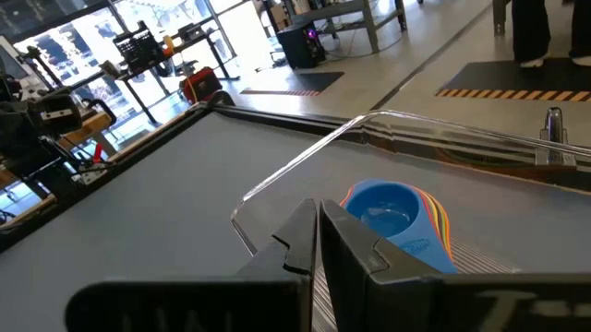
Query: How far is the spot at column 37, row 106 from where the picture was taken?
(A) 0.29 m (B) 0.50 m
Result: B
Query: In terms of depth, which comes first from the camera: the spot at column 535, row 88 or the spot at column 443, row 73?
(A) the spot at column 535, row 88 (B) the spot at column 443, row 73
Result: A
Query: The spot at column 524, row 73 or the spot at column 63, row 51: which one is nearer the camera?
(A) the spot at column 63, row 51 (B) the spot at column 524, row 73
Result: B
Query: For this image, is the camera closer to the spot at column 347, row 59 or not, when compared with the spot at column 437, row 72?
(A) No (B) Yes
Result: A
